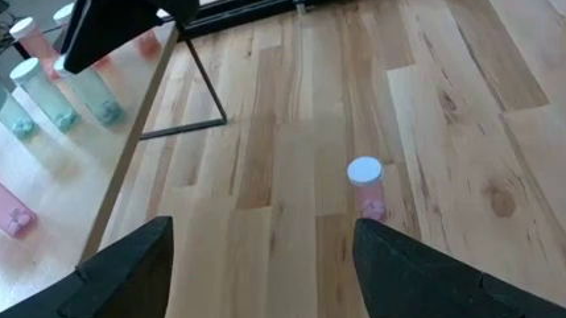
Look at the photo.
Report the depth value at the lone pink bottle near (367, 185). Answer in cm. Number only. 35.0
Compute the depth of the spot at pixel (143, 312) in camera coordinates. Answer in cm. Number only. 7.6
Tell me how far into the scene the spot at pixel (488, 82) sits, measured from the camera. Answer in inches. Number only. 18.4
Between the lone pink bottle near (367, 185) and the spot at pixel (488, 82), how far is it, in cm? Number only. 21.1
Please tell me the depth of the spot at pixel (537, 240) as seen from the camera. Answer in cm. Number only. 34.5
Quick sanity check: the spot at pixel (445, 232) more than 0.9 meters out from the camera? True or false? False
